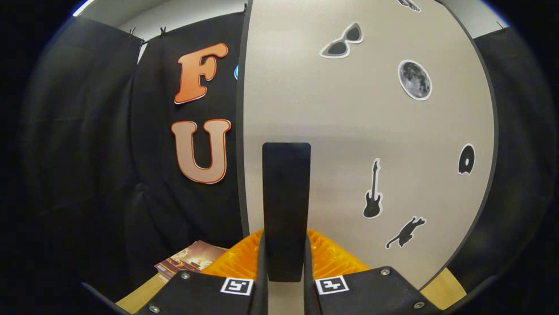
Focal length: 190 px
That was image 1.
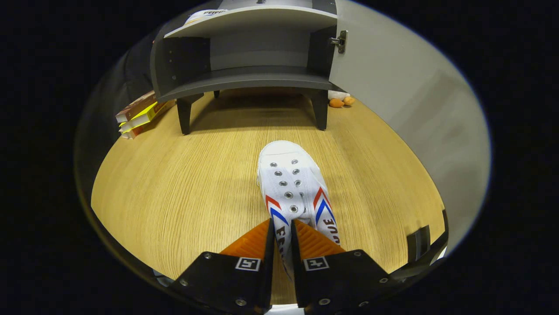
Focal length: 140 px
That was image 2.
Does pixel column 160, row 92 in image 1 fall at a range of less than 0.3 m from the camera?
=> no
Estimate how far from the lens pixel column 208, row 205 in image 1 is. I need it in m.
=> In camera coordinates, pixel column 208, row 205 in image 1 has a depth of 0.691 m.
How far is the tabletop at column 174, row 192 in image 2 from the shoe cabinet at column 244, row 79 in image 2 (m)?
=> A straight line from the tabletop at column 174, row 192 in image 2 to the shoe cabinet at column 244, row 79 in image 2 would be 0.244 m long.
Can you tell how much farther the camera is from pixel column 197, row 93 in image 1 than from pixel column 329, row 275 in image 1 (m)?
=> The range offset of pixel column 197, row 93 in image 1 beyond pixel column 329, row 275 in image 1 is 0.584 m.
